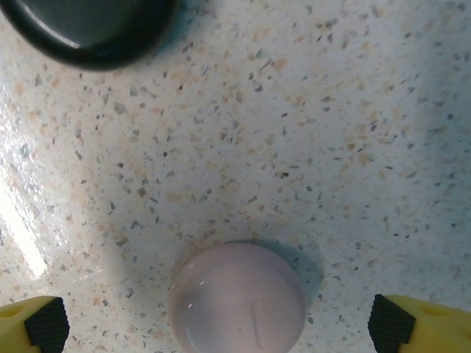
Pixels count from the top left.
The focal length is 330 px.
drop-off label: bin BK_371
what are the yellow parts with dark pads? They look like the gripper's fingers.
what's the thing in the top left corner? a smooth dark rounded object, partly cut off
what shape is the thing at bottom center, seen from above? round, roughly circular
Along the approach direction, how far must the gripper still advance to reach the closed pink case at 238,306? Roughly 13 mm.
Lateral shift needed to align the end effector with the closed pink case at 238,306? Roughly 7 mm to the right.
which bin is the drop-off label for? The drop-off label is for bin BK_371.
